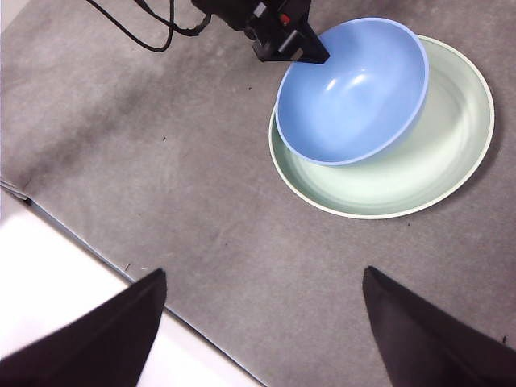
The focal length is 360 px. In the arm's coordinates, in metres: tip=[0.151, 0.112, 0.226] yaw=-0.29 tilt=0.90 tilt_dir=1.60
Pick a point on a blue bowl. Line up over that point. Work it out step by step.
Blue bowl: pixel (344, 108)
Where the gripper would land: (355, 338)
Error right in the picture ≈ 0.015 m (as if seen from straight overhead; perspective puts the point's pixel left of the landing spot)
Error up in the picture ≈ 0.212 m
Picture right, in the arm's axes = (cos(yaw), sin(yaw)) = (cos(-0.29), sin(-0.29)) = (0.958, -0.286)
Picture up, in the arm's axes = (-sin(yaw), cos(yaw)) = (0.286, 0.958)
Move = error right × picture right + error up × picture up = 0.015 × (0.958, -0.286) + 0.212 × (0.286, 0.958) = (0.075, 0.199) m
Goal = tip + move = (0.151, 0.112) + (0.075, 0.199) = (0.226, 0.311) m
Length of the move = √(0.075² + 0.199²) = 0.213 m
Lined up to begin with (within 0.02 m)? 0.213 ≥ 0.02, so no
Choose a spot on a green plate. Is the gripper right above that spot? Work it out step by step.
Green plate: pixel (422, 168)
Where the gripper would land: (355, 338)
Error right in the picture ≈ 0.076 m
Error up in the picture ≈ 0.142 m
Picture right, in the arm's axes = (cos(yaw), sin(yaw)) = (cos(-0.29), sin(-0.29)) = (0.958, -0.286)
Picture up, in the arm's axes = (-sin(yaw), cos(yaw)) = (0.286, 0.958)
Move = error right × picture right + error up × picture up = 0.076 × (0.958, -0.286) + 0.142 × (0.286, 0.958) = (0.113, 0.114) m
Goal = tip + move = (0.151, 0.112) + (0.113, 0.114) = (0.264, 0.226) m
Length of the move = √(0.113² + 0.114²) = 0.161 m
Lined up (within 0.02 m)? 0.161 ≥ 0.02, so no
